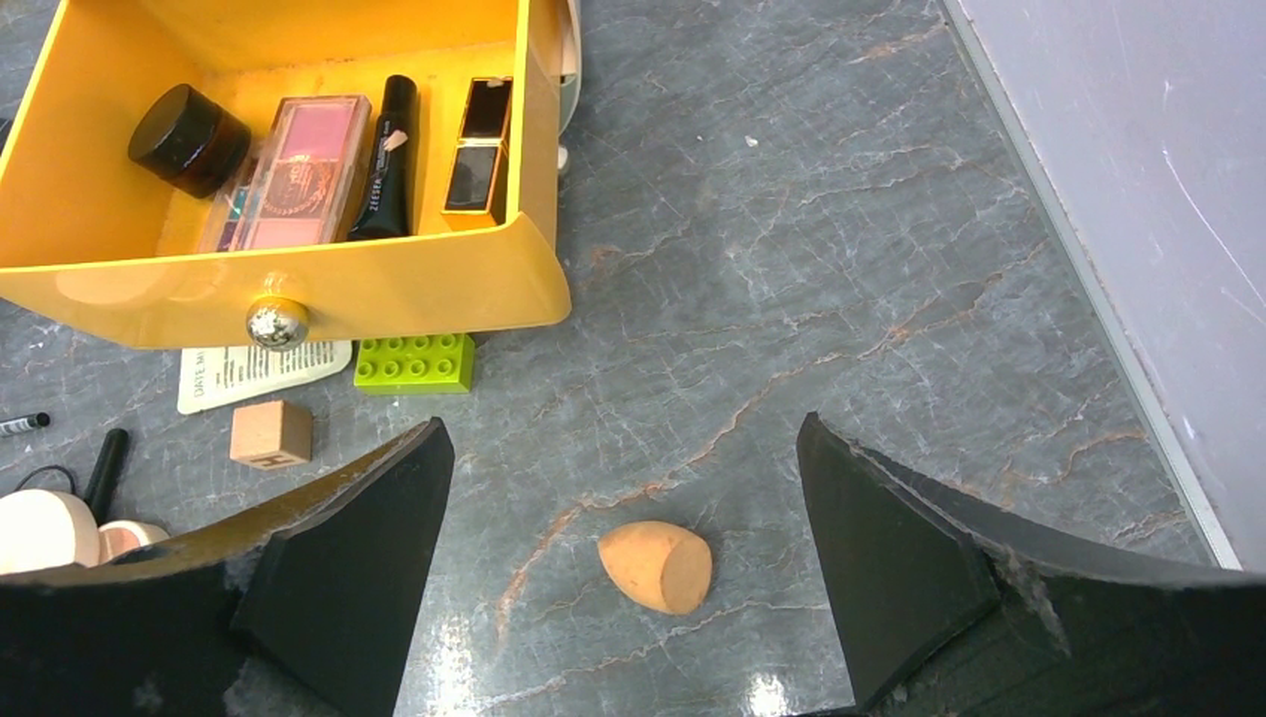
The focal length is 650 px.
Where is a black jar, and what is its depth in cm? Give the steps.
Location: (188, 138)
Edge pixels: (166, 179), (217, 104)
Apparent span = sqrt((217 - 166)^2 + (179 - 104)^2) = 91 px
Actual span: about 4.3 cm
Distance = focal length * actual span / apparent span = 650 * 4.3 / 91 = 30.7 cm
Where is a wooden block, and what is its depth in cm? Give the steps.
Location: (272, 433)
Edge pixels: (271, 401), (271, 468)
Apparent span = 468 - 401 = 67 px
Actual span: about 3.8 cm
Distance = focal length * actual span / apparent span = 650 * 3.8 / 67 = 36.9 cm
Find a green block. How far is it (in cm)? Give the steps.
Location: (417, 363)
Edge pixels: (356, 363), (472, 363)
Apparent span = 472 - 356 = 116 px
Actual span: about 6.7 cm
Distance = focal length * actual span / apparent span = 650 * 6.7 / 116 = 37.5 cm
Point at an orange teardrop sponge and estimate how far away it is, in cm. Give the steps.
Location: (659, 565)
Edge pixels: (598, 551), (711, 579)
Apparent span = sqrt((711 - 598)^2 + (579 - 551)^2) = 116 px
Actual span: about 5.6 cm
Distance = focal length * actual span / apparent span = 650 * 5.6 / 116 = 31.4 cm
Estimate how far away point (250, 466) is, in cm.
37.8
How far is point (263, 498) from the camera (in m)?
0.369
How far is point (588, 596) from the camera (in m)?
0.327
